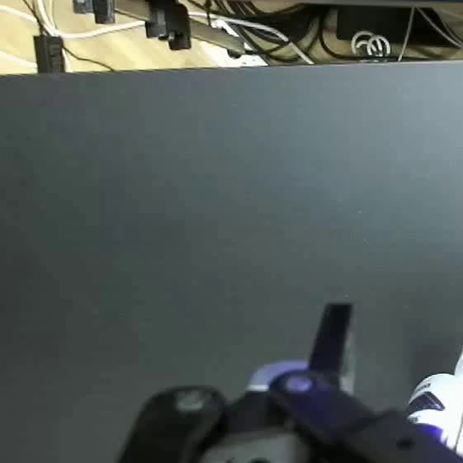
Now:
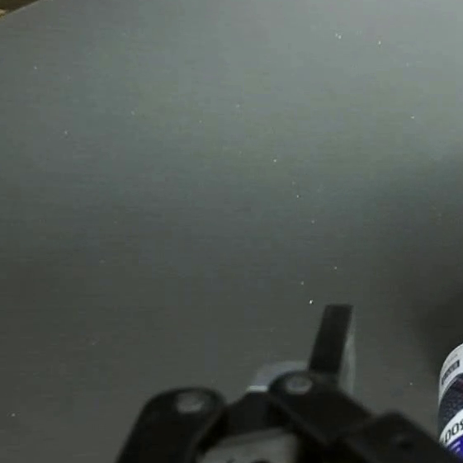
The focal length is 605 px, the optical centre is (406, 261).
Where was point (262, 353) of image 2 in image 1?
[302, 332]
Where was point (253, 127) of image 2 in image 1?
[354, 187]
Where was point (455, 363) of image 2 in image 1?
[427, 385]
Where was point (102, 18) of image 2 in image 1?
[288, 91]
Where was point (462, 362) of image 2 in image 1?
[431, 385]
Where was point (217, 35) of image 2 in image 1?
[353, 125]
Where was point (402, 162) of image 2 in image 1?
[439, 242]
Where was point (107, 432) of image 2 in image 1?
[177, 349]
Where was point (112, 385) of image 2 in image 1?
[194, 318]
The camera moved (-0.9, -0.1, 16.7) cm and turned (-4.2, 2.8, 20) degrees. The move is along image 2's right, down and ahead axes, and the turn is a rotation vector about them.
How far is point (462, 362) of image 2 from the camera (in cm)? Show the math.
In image 1: (431, 385)
Lens distortion: small
Corrected for the turn = (431, 385) rotated by (4.2, -2.8, -20) degrees = (435, 329)
Shift in y = 329 - 362 = -33 px
Pixels from centre = 329 - 261 = 68 px
Depth = (focal length * move down - pixels from centre * move ahead) / shift = (605 * (-0.1) - 68 * 16.7) / (-33) = (-60.5 - 1135.6) / (-33) = -1196.1 / (-33) = 36.2 cm
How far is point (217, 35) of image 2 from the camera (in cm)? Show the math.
In image 1: (353, 125)
Lens distortion: small
Corrected for the turn = (353, 125) rotated by (4.2, -2.8, -20) degrees = (270, 110)
Shift in y = 110 - 35 = 75 px
Pixels from centre = 110 - 261 = -151 px
Depth = (focal length * move down - pixels from centre * move ahead) / shift = (605 * (-0.1) - (-151) * 16.7) / 75 = (-60.5 - (-2521.7)) / 75 = 2461.2 / 75 = 32.8 cm
